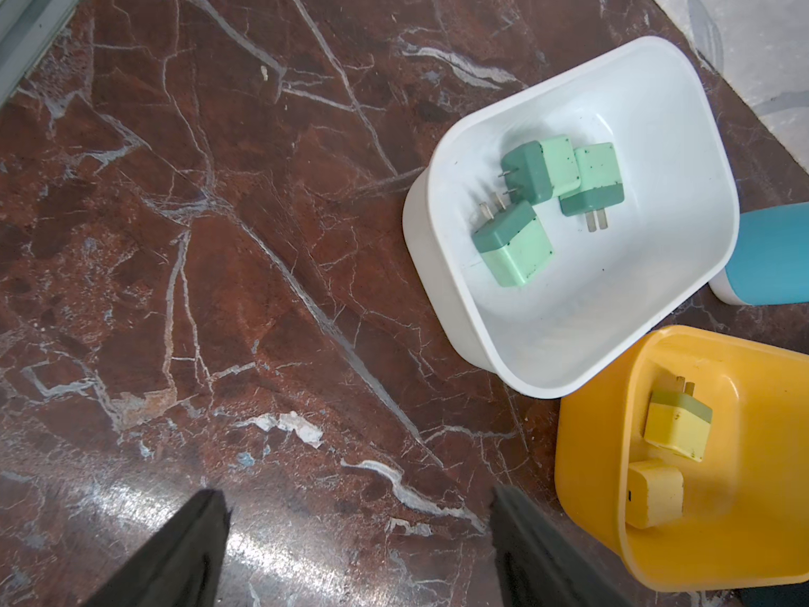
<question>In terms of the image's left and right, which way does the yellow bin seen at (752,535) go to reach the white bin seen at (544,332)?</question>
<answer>left</answer>
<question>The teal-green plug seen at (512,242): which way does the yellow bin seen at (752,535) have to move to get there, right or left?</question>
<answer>left</answer>
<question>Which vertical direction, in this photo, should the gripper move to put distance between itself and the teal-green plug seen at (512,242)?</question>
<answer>down</answer>
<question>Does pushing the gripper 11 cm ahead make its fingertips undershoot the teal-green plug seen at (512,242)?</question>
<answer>yes</answer>
